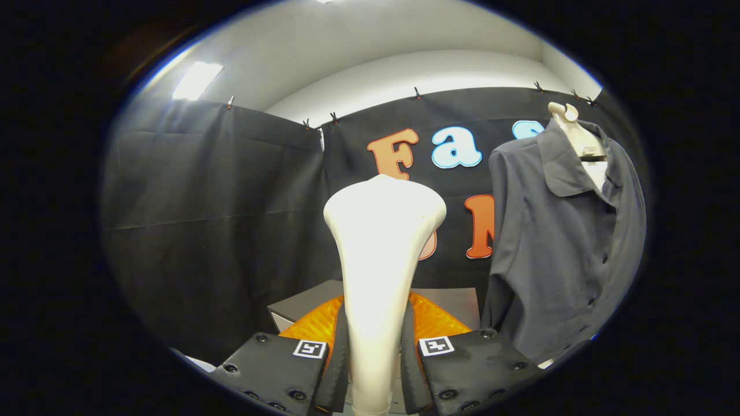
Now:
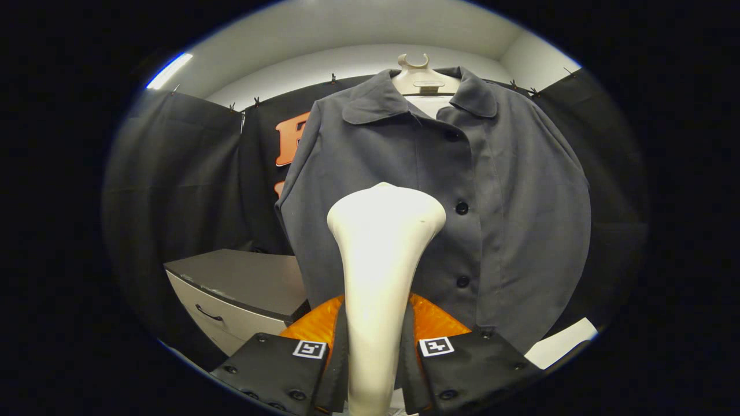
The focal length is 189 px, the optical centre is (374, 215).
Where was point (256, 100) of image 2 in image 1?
[333, 116]
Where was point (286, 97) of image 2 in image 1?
[369, 113]
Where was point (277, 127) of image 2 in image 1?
[369, 147]
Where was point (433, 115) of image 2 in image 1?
[599, 192]
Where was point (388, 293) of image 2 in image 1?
moved
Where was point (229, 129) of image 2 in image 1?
[310, 148]
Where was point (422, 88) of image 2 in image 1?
[584, 154]
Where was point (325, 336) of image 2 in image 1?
on the gripper
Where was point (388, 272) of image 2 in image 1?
moved
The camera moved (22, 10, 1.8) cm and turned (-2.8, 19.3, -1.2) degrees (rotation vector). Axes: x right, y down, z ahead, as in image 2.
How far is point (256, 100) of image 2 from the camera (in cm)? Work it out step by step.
Same point in image 1: (333, 116)
Lens distortion: too large to triangulate
Depth by eye ≈ 88.0 cm
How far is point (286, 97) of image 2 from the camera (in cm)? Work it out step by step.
Same point in image 1: (369, 113)
Lens distortion: too large to triangulate
Depth by eye ≈ 86.3 cm
